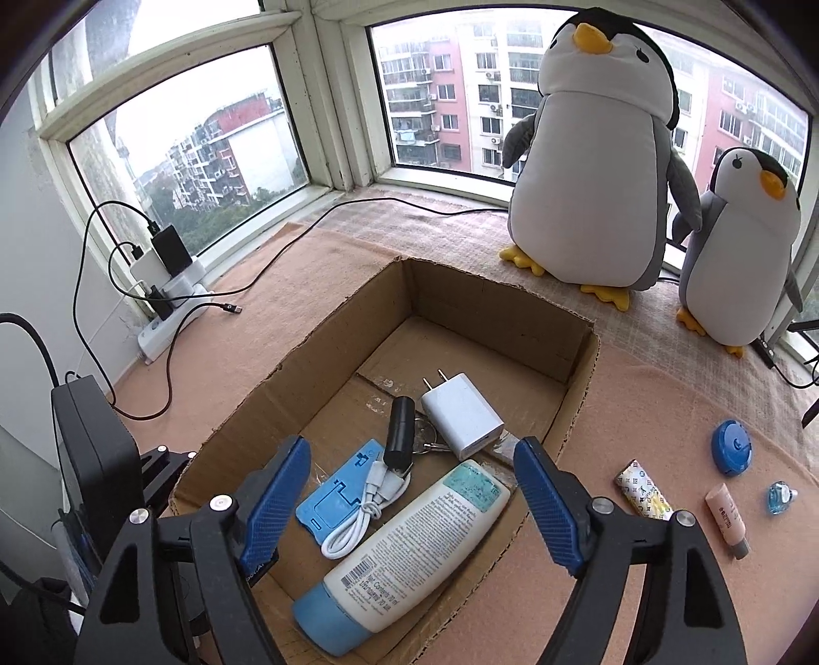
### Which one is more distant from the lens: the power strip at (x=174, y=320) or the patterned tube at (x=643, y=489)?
power strip

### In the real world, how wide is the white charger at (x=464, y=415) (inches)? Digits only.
1.4

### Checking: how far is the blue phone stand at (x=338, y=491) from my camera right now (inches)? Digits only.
7.4

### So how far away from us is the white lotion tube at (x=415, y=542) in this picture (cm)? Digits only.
14.5

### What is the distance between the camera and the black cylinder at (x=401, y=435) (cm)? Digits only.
18.5

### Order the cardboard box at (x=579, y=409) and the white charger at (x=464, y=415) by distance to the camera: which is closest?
cardboard box

